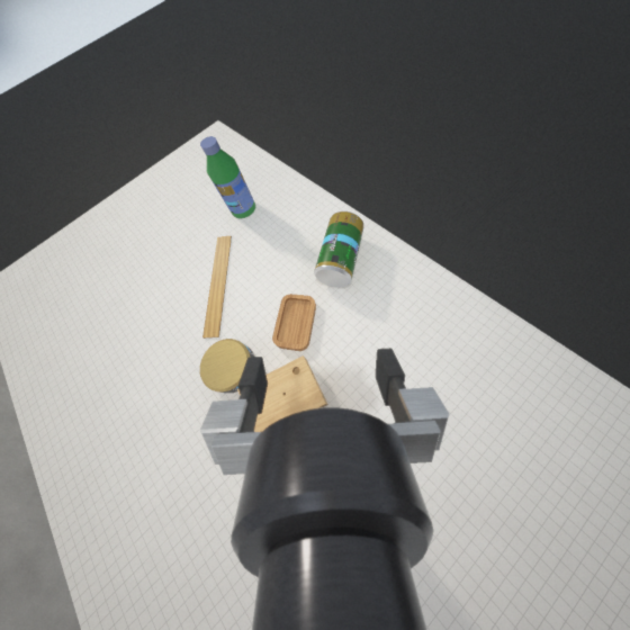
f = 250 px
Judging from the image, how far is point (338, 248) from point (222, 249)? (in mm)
262 millimeters.

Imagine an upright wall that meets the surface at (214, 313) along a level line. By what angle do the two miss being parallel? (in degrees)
89 degrees.

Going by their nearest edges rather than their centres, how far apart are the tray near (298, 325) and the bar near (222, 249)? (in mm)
105 millimeters.

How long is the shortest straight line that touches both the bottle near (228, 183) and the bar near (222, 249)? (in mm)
50 millimeters.

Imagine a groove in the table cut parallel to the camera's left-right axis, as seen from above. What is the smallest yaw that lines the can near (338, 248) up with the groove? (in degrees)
75 degrees.

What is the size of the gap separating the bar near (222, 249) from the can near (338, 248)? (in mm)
183 millimeters.

